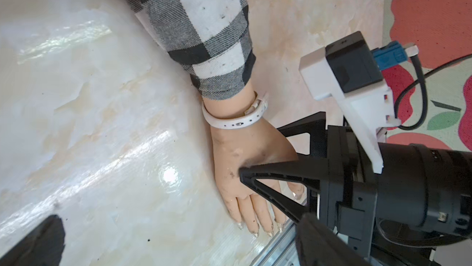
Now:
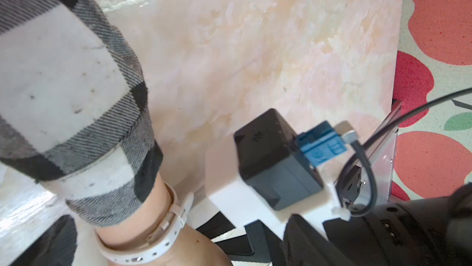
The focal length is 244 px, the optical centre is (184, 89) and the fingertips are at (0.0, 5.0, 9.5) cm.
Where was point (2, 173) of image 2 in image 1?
[79, 90]
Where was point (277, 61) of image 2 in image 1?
[280, 43]
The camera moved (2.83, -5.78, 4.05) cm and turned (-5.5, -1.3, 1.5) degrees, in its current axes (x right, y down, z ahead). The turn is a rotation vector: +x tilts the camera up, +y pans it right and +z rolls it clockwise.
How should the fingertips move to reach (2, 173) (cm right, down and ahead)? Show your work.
Same point in image 1: (79, 90)
Lens distortion: small
Without the rotation = (79, 90) rotated by (5.5, 1.3, -1.5) degrees = (85, 69)
Parallax in y = 69 - 173 = -104 px
Pixels from centre = 69 - 89 = -20 px
Depth = (focal length * move down - pixels from centre * move ahead) / parallax = (244 * (-5.78) - (-20) * 4.05) / (-104) = (-1410.32 - (-81)) / (-104) = -1329.32 / (-104) = 12.8 cm
Right of the camera ~ -9.6 cm
Down from the camera ~ 4.2 cm
From the fingertips = (right, down, depth) - fingertips = (-9.6, 4.2, 12.8) - (0.0, 5.0, 9.5) = (-9.6, -0.8, 3.3) cm
Is that point where the fingertips would close? no
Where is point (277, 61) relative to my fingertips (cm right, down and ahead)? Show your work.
Same point in image 1: (280, 43)
Lens distortion: small
Without the rotation = (280, 43) rotated by (5.5, 1.3, -1.5) degrees = (287, 15)
Parallax in y = 15 - 61 = -46 px
Pixels from centre = 15 - 89 = -74 px
Depth = (focal length * move down - pixels from centre * move ahead) / parallax = (244 * (-5.78) - (-74) * 4.05) / (-46) = (-1410.32 - (-299.7)) / (-46) = -1110.62 / (-46) = 24.1 cm
Right of the camera ~ 9.2 cm
Down from the camera ~ -2.5 cm
From the fingertips = (right, down, depth) - fingertips = (9.2, -2.5, 24.1) - (0.0, 5.0, 9.5) = (9.2, -7.5, 14.6) cm
Is that point where the fingertips would close? no
